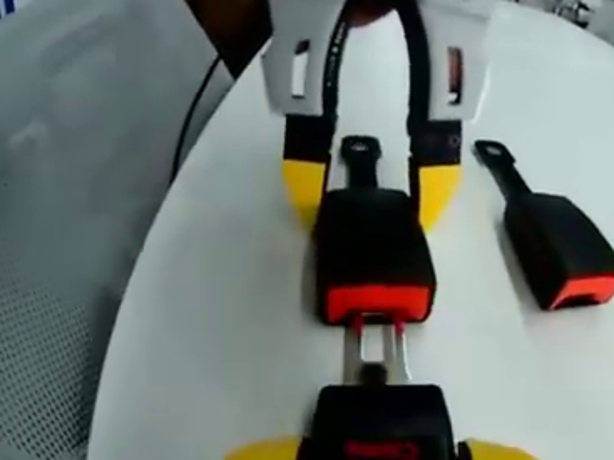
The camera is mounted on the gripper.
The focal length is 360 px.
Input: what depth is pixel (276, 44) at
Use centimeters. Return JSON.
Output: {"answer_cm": 13.6}
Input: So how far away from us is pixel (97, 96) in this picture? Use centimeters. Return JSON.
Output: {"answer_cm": 21.7}
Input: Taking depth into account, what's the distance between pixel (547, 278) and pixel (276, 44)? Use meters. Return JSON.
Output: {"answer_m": 0.164}
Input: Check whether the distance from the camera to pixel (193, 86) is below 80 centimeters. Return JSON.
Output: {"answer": true}
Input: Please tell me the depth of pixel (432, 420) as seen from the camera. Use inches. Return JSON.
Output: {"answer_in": 3.9}
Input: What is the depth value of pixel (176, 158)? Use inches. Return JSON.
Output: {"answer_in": 11.7}
